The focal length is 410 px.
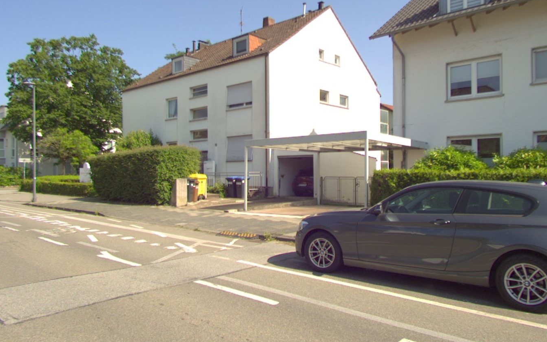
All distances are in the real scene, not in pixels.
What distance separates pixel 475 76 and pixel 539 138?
373 cm

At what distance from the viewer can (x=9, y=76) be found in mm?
39604

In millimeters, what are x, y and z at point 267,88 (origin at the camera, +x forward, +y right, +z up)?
(21564, -328, 4272)

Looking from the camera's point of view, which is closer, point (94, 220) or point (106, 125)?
point (94, 220)

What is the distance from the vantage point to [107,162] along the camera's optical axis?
1955 centimetres

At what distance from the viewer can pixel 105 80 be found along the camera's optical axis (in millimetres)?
42228

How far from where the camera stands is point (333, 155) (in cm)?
2083

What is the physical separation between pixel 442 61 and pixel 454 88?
1100 millimetres

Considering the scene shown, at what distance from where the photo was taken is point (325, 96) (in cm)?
2560

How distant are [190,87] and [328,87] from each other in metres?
8.85

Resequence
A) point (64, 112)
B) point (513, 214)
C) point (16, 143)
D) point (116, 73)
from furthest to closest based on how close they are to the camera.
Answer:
point (16, 143)
point (116, 73)
point (64, 112)
point (513, 214)

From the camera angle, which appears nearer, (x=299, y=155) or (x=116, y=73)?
(x=299, y=155)

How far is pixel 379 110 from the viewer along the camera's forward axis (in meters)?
31.4

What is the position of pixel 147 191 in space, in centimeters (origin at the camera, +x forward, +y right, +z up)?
(1804, -563, -87)

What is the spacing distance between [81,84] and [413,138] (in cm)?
3405

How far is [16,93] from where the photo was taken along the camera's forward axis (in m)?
37.8

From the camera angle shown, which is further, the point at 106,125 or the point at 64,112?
the point at 106,125

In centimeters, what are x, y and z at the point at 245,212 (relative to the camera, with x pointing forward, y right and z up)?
(1230, -85, -123)

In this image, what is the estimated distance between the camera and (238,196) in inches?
737

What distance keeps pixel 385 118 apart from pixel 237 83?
14.3 m

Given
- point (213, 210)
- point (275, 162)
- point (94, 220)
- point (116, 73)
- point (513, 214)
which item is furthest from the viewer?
point (116, 73)

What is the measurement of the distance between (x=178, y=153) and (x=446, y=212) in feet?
45.6

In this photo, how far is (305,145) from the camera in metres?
20.4
